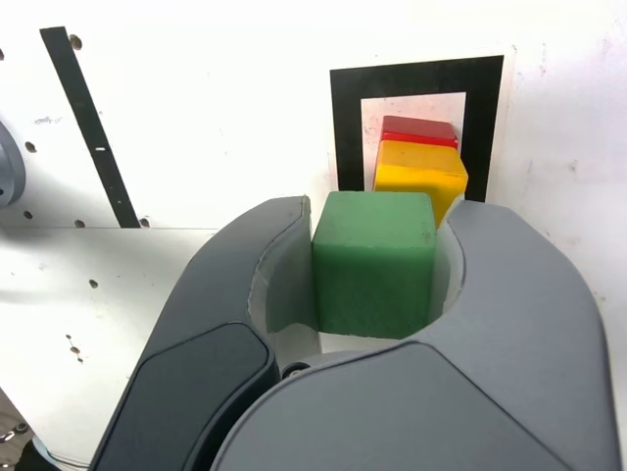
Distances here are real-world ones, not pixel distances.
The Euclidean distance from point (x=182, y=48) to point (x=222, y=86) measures 33 mm.
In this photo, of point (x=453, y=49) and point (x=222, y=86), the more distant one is point (x=222, y=86).
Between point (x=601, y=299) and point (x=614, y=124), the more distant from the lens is point (x=601, y=299).
